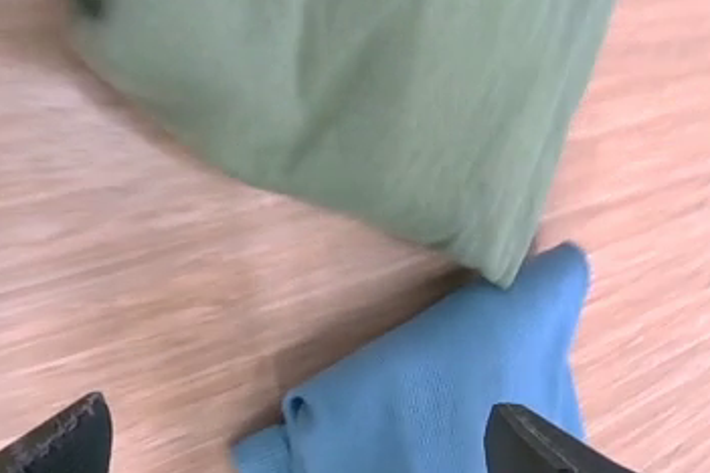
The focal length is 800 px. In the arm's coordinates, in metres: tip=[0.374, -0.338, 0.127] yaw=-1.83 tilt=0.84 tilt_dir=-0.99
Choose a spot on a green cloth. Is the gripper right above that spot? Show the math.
Green cloth: pixel (357, 9)
Going straight down, the gripper lands at: (82, 289)
Error right in the image ≈ 0.074 m
Error up in the image ≈ 0.079 m
Image right, in the arm's axes = (cos(yaw), sin(yaw)) = (cos(-1.83), sin(-1.83)) = (-0.256, -0.967)
Image up, in the arm's axes = (-sin(yaw), cos(yaw)) = (0.967, -0.256)
Move = error right × image right + error up × image up = 0.074 × (-0.256, -0.967) + 0.079 × (0.967, -0.256) = (0.057, -0.092) m
New position = tip + move = (0.374, -0.338) + (0.057, -0.092) = (0.431, -0.430) m
Distance to move = √(0.057² + (-0.092)²) = 0.108 m
Lined up (within 0.02 m)? 0.108 ≥ 0.02, so no
